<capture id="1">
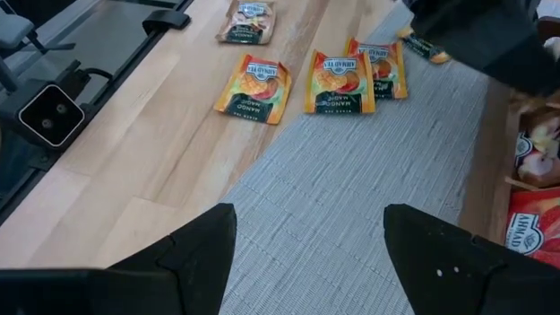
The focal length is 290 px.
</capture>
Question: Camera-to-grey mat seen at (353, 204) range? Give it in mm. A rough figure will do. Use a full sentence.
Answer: In camera coordinates, the grey mat seen at (353, 204) has a depth of 221 mm.

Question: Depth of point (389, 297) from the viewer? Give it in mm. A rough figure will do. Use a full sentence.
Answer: The estimated depth of point (389, 297) from the camera is 185 mm.

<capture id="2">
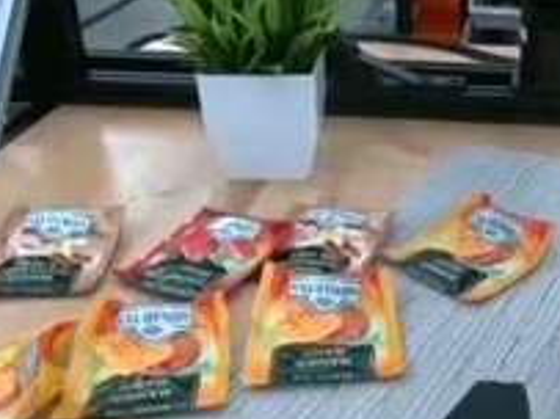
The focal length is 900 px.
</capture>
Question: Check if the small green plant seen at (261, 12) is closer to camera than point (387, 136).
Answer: Yes.

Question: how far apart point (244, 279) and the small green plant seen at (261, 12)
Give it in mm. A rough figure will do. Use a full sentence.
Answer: The Euclidean distance from point (244, 279) to the small green plant seen at (261, 12) measures 154 mm.

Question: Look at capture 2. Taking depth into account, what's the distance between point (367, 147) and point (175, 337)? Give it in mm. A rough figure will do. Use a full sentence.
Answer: The actual distance between point (367, 147) and point (175, 337) is close to 236 mm.

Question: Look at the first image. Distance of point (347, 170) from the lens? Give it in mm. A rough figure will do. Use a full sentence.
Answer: Point (347, 170) sits 238 mm from the camera.

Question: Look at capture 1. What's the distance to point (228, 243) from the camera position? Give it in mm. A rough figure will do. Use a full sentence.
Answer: The distance from the camera to point (228, 243) is 92 mm.

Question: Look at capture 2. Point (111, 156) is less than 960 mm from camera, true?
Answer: Yes.

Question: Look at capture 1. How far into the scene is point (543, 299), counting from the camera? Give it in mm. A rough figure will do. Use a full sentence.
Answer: The depth at point (543, 299) is 47 mm.

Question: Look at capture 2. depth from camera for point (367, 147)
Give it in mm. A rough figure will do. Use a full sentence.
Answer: The depth of point (367, 147) is 588 mm.

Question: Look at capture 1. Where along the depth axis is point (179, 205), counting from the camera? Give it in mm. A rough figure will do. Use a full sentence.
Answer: Measured from the camera, point (179, 205) is 232 mm away.

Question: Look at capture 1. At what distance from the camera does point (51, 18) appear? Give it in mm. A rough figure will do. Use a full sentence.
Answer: Point (51, 18) appears at a camera distance of 1831 mm.

